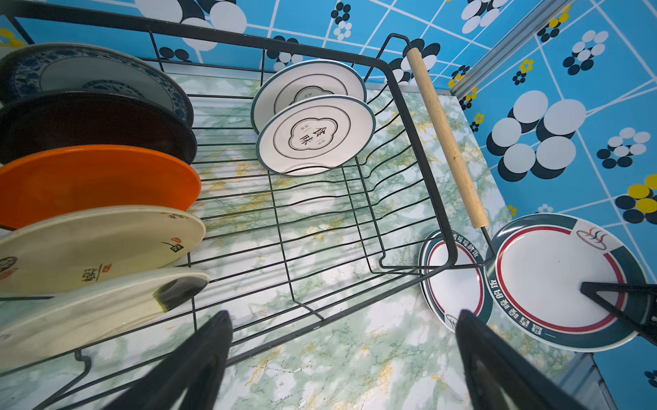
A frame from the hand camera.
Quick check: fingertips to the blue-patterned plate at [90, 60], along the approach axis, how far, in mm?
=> 193 mm.
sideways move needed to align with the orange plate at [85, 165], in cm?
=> Left 22.4 cm.
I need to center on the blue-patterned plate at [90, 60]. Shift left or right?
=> Left.
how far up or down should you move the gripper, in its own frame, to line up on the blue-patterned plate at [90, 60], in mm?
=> Up 93 mm.
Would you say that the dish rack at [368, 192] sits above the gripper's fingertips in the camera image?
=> Yes.
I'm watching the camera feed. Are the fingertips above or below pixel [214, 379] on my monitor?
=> Above.
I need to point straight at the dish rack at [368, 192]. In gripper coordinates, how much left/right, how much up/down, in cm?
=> Right 5.7 cm, down 12.3 cm.
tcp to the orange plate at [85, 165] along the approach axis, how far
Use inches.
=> 5.1 in.
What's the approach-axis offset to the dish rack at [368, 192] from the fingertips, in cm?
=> 35.0 cm.
